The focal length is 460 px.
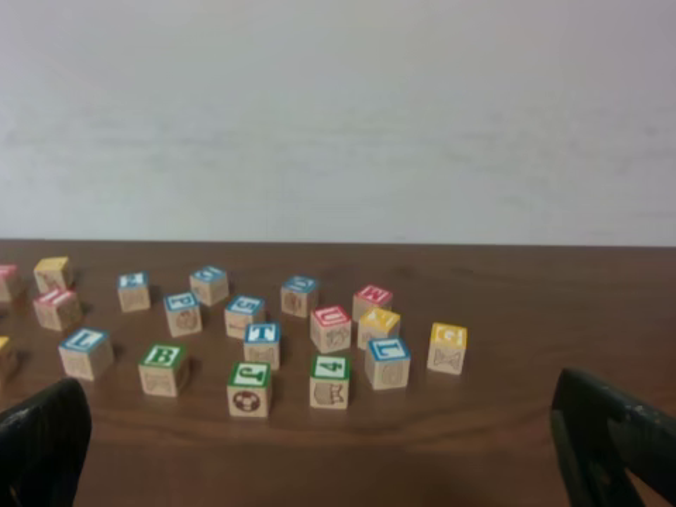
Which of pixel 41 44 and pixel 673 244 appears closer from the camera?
pixel 41 44

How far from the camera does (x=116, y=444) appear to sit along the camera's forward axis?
1.063 feet

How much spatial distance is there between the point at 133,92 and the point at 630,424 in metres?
0.609

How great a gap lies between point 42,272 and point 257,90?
0.327 metres

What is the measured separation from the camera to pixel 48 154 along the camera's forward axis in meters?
0.580

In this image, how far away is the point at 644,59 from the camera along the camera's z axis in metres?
0.565

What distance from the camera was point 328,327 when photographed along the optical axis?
416mm

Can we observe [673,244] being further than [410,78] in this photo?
Yes

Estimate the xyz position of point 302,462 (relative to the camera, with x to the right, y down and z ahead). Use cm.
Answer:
(-2.6, 14.7, 31.9)

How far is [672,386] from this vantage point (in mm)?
408

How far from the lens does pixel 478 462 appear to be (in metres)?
0.326

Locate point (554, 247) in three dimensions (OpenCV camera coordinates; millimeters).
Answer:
(303, -9, 660)

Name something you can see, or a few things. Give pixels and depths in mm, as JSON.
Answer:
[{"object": "white wall", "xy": [316, 113], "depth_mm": 573}]

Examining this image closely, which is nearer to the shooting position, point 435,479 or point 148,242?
point 435,479

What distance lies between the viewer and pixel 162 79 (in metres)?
0.547

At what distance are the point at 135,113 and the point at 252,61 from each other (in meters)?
0.164

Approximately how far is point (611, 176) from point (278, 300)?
0.473 meters

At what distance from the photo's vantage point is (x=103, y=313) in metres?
0.470
